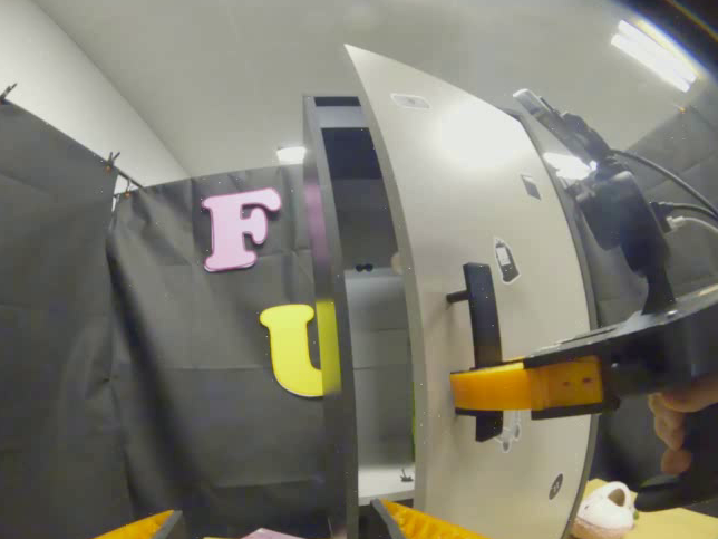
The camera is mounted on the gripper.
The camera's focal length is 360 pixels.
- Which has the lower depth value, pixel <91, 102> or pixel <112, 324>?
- Pixel <112, 324> is the nearer one.
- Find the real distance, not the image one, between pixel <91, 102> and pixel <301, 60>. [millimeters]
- Roughly 1230mm in a straight line.
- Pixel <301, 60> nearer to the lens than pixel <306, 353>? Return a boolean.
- false
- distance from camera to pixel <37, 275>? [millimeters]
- About 692mm.
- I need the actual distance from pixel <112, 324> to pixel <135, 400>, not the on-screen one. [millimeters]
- About 306mm, straight-line.
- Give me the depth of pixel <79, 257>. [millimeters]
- It's roughly 893mm from the lens.
